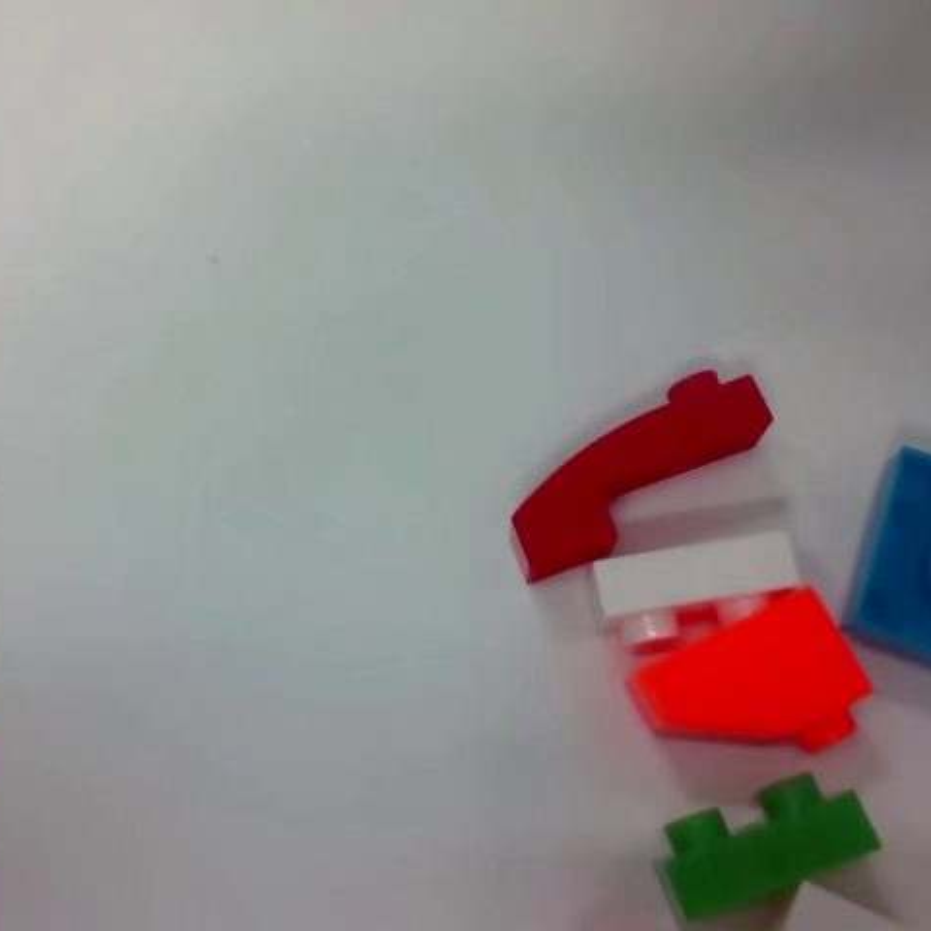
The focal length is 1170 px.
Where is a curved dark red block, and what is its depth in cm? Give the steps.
Pixel: (637, 472)
Edges: (522, 557), (755, 382)
Size in the image = sqrt((755 - 522)**2 + (557 - 382)**2) = 291 px
Real size ~ 4.9 cm
Depth = focal length * real size / size in the image = 1170 * 4.9 / 291 = 19.7 cm
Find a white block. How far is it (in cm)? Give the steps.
Pixel: (695, 578)
Edges: (601, 606), (798, 571)
Size in the image = sqrt((798 - 601)**2 + (606 - 571)**2) = 200 px
Real size ~ 3.2 cm
Depth = focal length * real size / size in the image = 1170 * 3.2 / 200 = 18.7 cm
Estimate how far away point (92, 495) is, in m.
0.221
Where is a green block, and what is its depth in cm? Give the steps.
Pixel: (770, 846)
Edges: (663, 881), (864, 809)
Size in the image = sqrt((864 - 663)**2 + (881 - 809)**2) = 214 px
Real size ~ 3.2 cm
Depth = focal length * real size / size in the image = 1170 * 3.2 / 214 = 17.5 cm
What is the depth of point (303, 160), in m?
0.237
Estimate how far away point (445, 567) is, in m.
0.210
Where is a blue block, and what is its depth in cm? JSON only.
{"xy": [922, 578], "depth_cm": 19.2}
